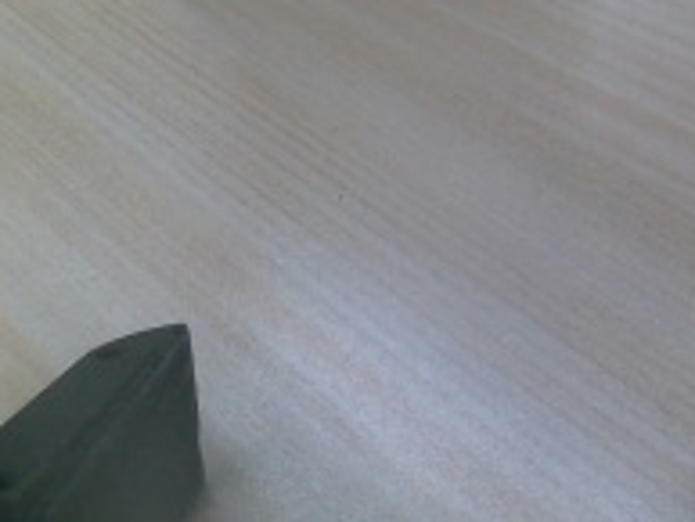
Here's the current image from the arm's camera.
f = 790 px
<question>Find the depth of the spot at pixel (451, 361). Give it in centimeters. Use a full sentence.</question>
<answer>The camera is separated from the spot at pixel (451, 361) by 11.1 centimeters.</answer>
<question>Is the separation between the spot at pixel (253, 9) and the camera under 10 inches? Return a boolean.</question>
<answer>true</answer>
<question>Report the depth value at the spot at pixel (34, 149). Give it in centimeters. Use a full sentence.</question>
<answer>The z-distance from the camera to the spot at pixel (34, 149) is 14.1 centimeters.</answer>
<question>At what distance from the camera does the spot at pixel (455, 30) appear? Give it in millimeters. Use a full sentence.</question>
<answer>The distance from the camera to the spot at pixel (455, 30) is 148 millimeters.</answer>
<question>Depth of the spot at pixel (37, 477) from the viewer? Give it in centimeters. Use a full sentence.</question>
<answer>The camera sees the spot at pixel (37, 477) at a depth of 6.4 centimeters.</answer>
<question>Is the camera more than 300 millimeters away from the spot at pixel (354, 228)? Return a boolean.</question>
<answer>false</answer>
